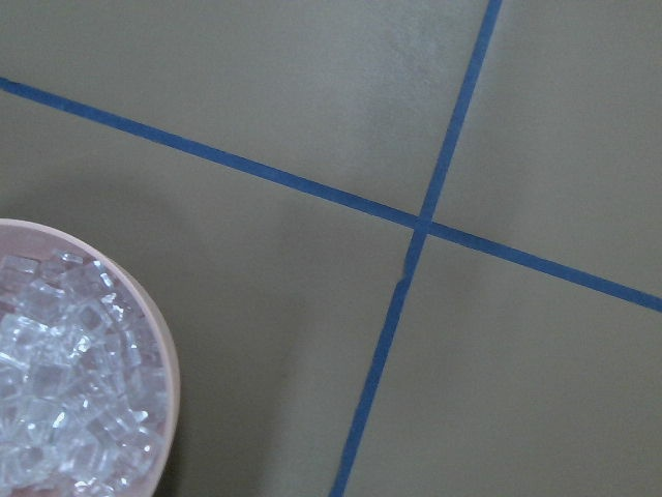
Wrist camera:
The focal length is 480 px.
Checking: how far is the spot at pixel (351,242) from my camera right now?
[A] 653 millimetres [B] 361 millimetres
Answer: B
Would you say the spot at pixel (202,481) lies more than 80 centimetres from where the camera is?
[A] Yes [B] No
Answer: B
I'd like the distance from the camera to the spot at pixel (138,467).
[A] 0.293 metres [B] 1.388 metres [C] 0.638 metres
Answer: A
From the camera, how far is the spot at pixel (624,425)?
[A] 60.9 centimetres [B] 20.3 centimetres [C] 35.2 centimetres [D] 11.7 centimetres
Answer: C
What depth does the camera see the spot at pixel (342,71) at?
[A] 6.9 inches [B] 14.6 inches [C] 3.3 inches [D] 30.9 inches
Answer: B
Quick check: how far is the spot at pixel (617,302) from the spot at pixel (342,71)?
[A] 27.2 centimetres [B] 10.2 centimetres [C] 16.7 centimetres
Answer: A
